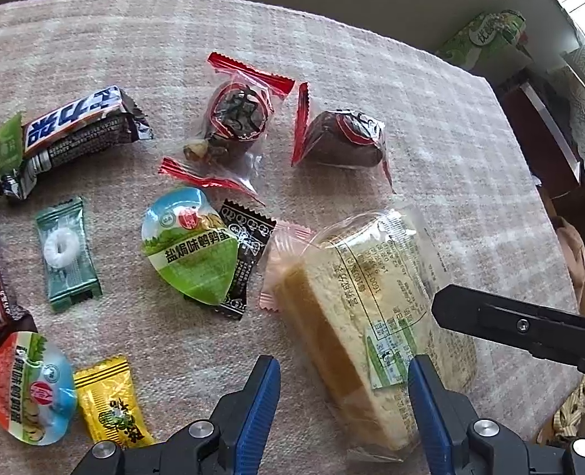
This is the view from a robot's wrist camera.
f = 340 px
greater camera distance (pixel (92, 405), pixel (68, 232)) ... pixel (68, 232)
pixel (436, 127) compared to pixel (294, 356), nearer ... pixel (294, 356)
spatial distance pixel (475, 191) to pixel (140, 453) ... 30.6 cm
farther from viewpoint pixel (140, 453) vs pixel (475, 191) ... pixel (475, 191)
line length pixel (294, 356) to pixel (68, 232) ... 12.1 cm
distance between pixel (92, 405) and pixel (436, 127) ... 31.9 cm
